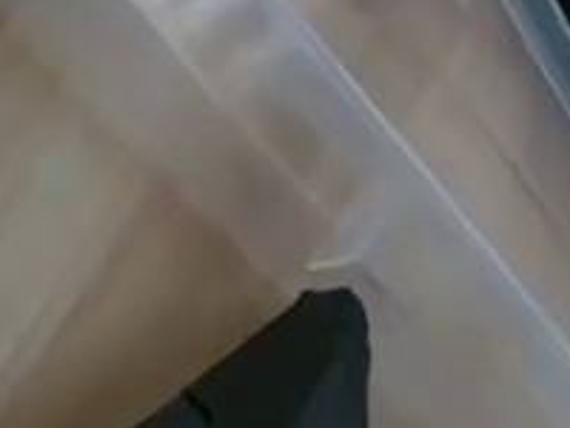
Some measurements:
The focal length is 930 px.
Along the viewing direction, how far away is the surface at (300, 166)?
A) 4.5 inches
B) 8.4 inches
A)
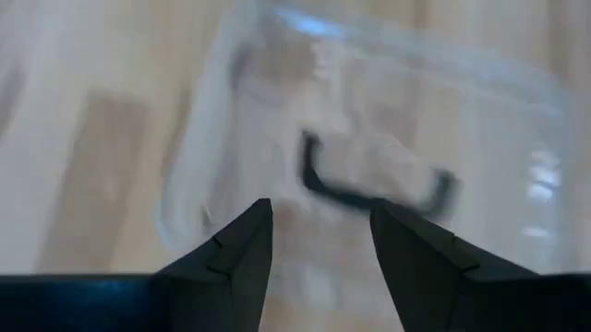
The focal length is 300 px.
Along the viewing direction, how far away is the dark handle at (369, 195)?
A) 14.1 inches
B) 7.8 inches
B)
